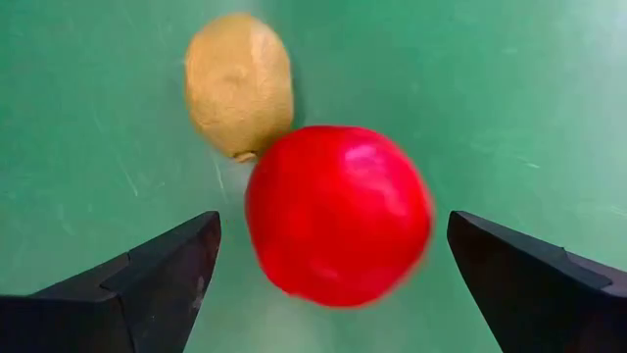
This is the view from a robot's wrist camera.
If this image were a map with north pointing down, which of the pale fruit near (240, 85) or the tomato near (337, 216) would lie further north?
the tomato
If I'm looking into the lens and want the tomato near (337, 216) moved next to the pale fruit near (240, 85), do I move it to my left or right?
right
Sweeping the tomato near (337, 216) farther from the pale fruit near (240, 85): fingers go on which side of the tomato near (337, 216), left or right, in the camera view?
left
